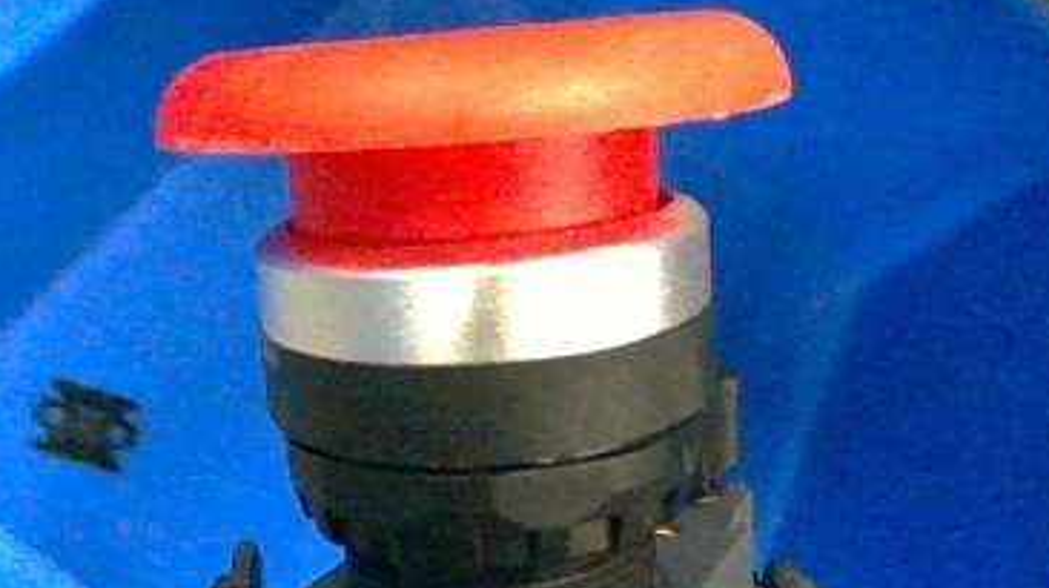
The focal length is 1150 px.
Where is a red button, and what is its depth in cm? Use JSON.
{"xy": [477, 113], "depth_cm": 6.4}
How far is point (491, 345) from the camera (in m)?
0.069
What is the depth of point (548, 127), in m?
0.065
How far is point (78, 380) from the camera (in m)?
0.396
